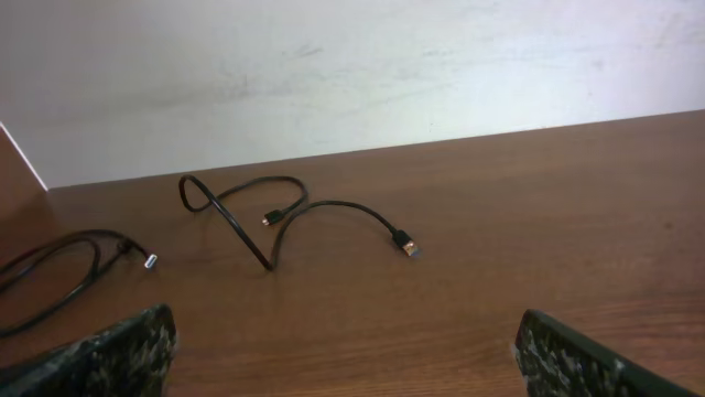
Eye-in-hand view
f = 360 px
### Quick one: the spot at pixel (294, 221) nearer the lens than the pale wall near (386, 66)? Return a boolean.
true

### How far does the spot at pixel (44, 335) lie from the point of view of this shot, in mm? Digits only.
337

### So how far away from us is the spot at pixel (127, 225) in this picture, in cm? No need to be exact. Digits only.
50

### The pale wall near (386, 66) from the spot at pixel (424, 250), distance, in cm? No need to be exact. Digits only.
32

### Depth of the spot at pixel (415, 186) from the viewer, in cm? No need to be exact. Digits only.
49

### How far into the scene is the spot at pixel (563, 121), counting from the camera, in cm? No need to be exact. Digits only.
61

